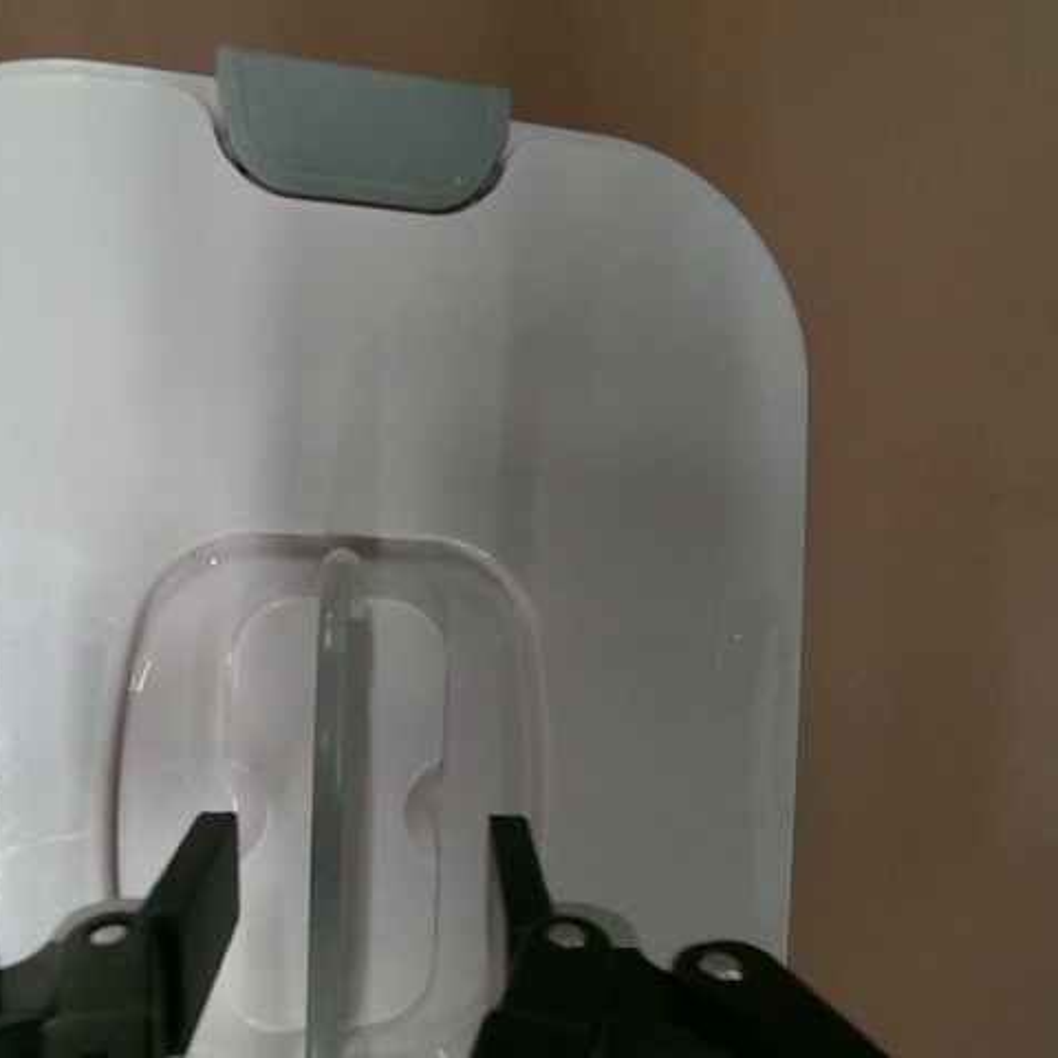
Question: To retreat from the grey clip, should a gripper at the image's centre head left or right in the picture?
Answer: right

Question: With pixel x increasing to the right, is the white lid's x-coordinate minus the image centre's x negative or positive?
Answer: negative

